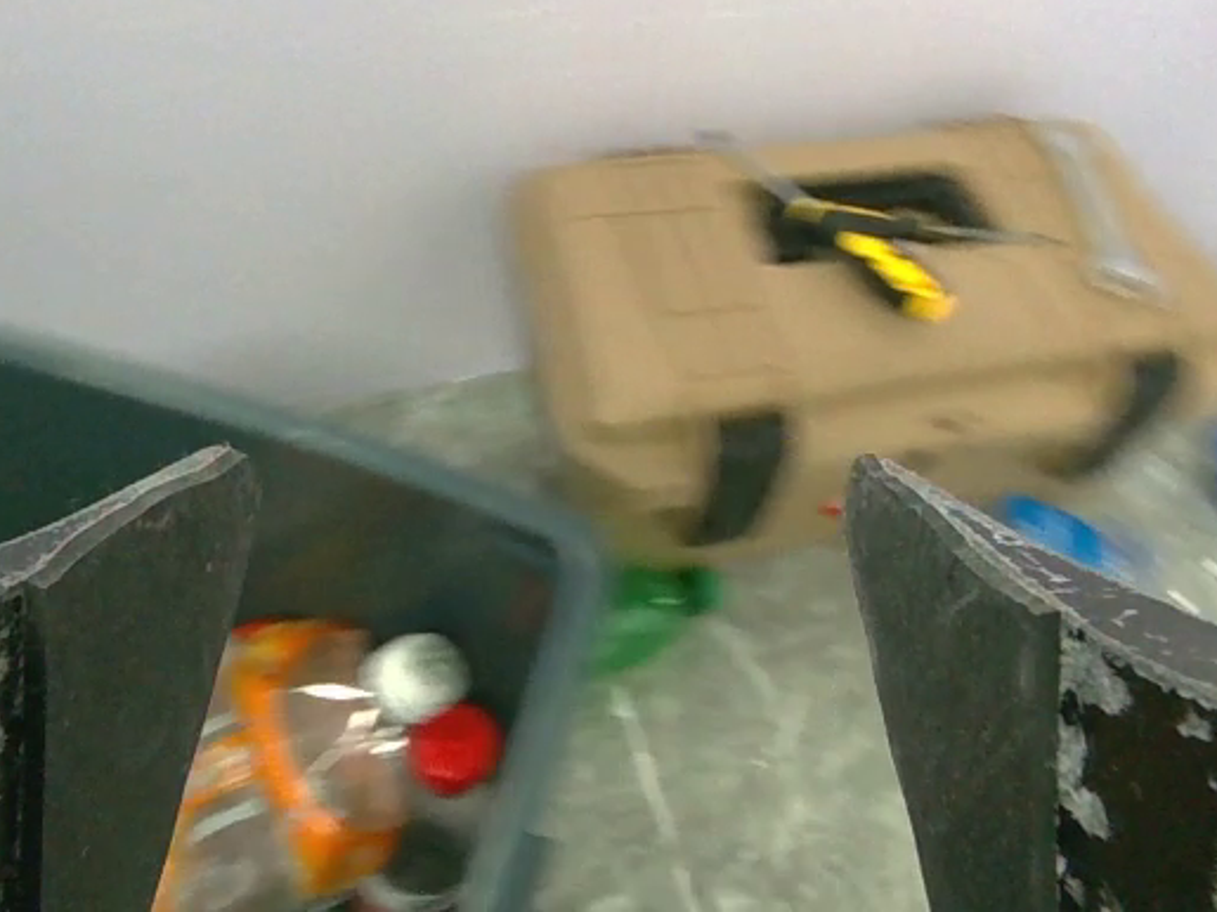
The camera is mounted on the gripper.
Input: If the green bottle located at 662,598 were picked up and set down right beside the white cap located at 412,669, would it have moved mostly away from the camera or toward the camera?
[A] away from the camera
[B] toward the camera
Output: B
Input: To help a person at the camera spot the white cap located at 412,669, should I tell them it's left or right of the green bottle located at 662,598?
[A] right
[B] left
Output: B
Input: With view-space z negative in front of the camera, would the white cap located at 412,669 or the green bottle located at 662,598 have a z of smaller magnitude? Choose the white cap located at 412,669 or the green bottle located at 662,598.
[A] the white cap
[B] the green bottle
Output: A
